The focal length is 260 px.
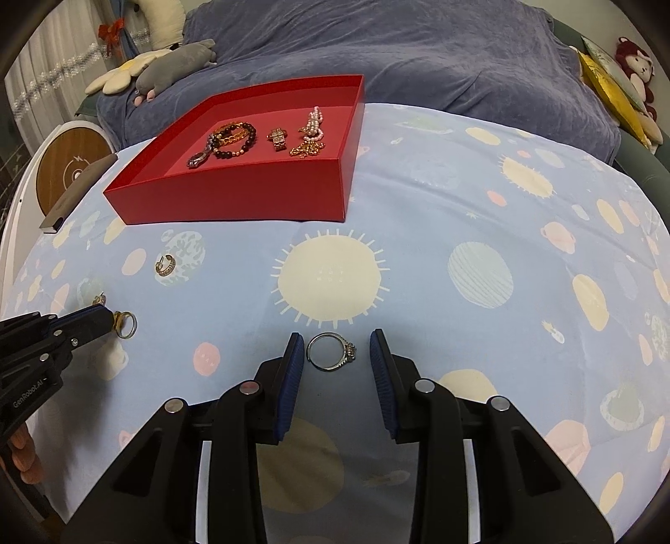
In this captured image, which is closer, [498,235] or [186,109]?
[498,235]

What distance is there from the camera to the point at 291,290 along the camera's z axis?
0.484ft

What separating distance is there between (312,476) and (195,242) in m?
0.18

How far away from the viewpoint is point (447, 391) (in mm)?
73

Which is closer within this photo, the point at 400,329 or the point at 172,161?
the point at 400,329

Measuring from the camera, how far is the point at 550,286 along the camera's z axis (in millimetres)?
130

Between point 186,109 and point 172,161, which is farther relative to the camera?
point 186,109

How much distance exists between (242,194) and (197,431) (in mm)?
146

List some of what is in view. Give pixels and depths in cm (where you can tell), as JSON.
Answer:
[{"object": "round wooden disc", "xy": [69, 168]}, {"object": "stone", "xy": [333, 352], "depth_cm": 12.4}]

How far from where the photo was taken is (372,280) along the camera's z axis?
0.15 meters

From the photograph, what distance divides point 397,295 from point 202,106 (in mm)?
381

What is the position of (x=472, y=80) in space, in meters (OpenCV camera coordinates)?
(0.406, -0.567, 0.525)

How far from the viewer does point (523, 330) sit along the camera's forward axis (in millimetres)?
118

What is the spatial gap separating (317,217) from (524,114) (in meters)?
0.83

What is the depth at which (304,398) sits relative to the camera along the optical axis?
112 millimetres

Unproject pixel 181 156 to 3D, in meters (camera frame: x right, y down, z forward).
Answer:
(-0.206, -0.155, 0.277)

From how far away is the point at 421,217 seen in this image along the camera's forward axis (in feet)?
0.56

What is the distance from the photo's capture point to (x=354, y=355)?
0.397ft
